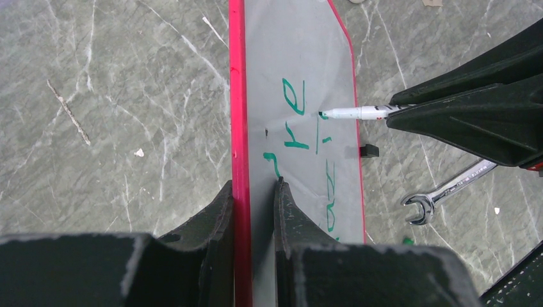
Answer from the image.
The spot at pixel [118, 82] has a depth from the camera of 370 mm.
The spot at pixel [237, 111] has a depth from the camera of 120 mm.
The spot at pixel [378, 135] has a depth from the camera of 389 mm.
